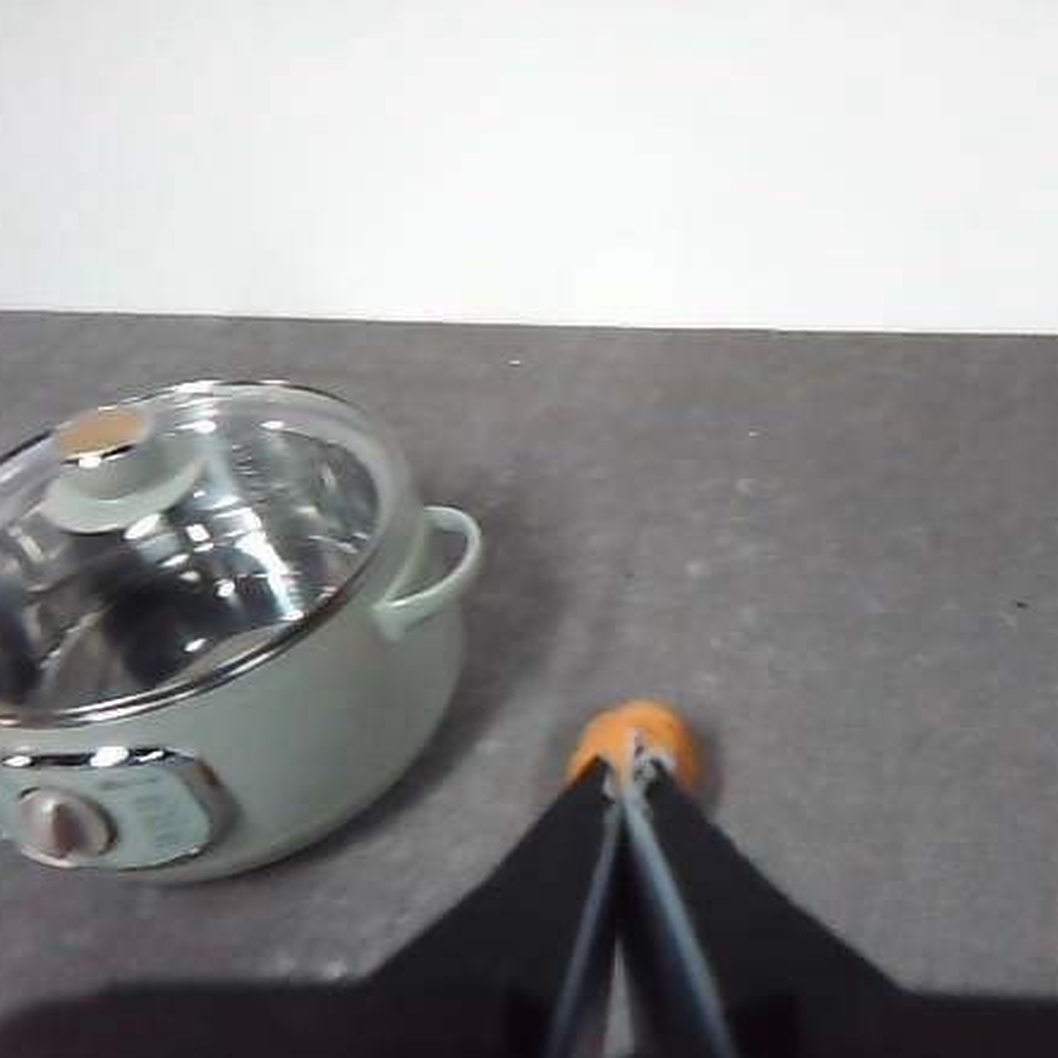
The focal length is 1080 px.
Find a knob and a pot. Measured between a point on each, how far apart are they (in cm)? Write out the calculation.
Knob: pixel (65, 827), depth ≈ 44.7 cm
Pot: pixel (175, 628), depth ≈ 59.8 cm
Gap in the image plane ≈ 7.6 cm
Depth gap = 59.8 − 44.7 = 15.1 cm
Straight-line distance = √(gap in the image plane² + depth gap²) = √(7.6² + 15.1²) = 16.9 cm
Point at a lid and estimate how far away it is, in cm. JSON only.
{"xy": [161, 539], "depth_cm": 57.6}
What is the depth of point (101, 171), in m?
0.877
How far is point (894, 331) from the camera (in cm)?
80.4
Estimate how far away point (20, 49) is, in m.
0.816
